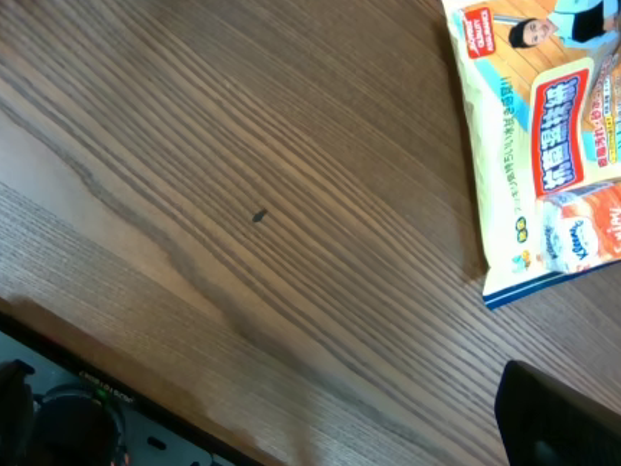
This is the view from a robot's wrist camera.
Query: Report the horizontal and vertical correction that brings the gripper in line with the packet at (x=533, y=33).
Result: Right: 166mm / up: 50mm.
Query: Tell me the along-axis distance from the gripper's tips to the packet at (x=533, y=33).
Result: 239mm.
